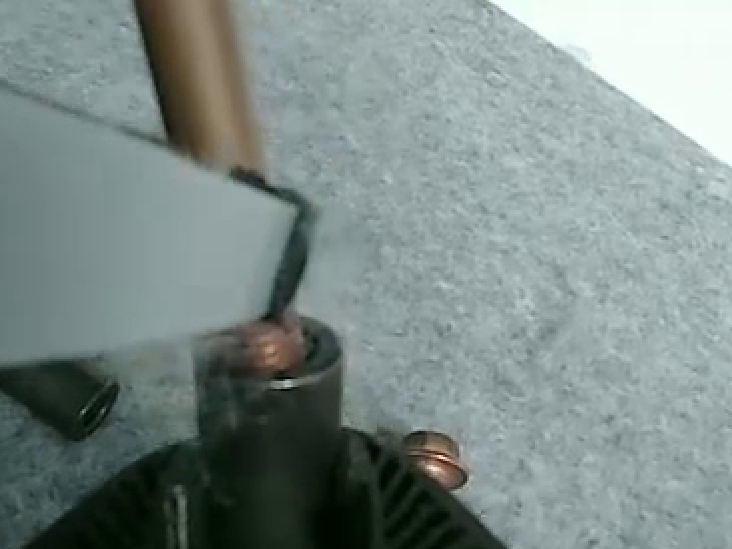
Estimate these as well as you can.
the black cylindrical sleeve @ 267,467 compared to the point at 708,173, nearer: the black cylindrical sleeve @ 267,467
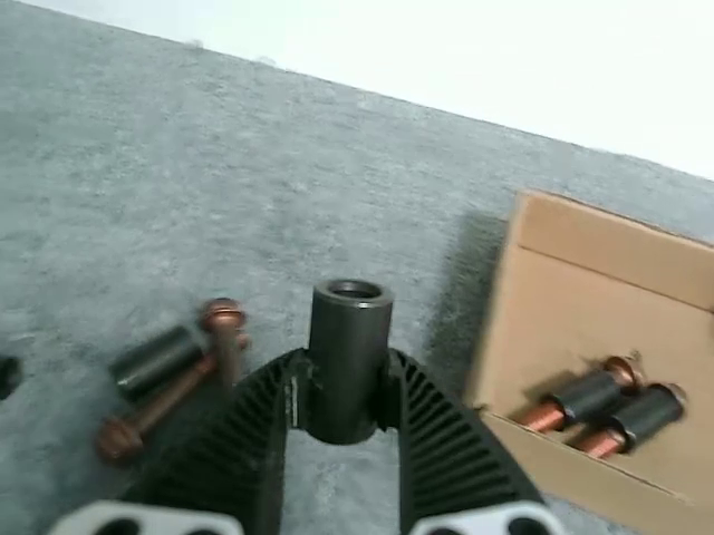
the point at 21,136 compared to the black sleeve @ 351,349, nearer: the black sleeve @ 351,349
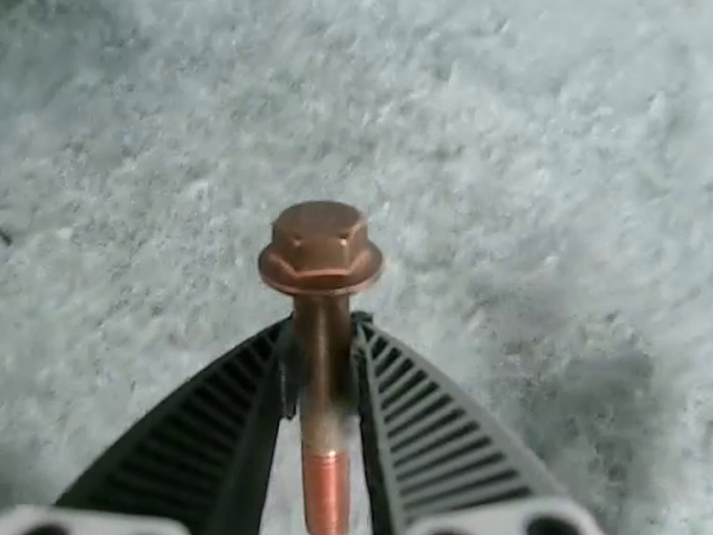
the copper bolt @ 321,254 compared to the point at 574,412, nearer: the copper bolt @ 321,254
